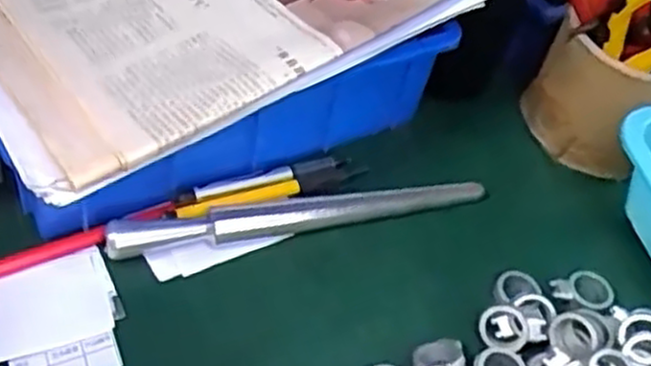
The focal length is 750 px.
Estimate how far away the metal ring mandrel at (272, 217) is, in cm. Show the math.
Edge pixels: (105, 242), (484, 187)
Actual size ≈ 24.0 cm
Size in the image = √((484 - 105)² + (242 - 187)²) = 383 px
Distance from the camera = focal length · actual size / size in the image = 750 · 24.0 / 383 = 47.0 cm
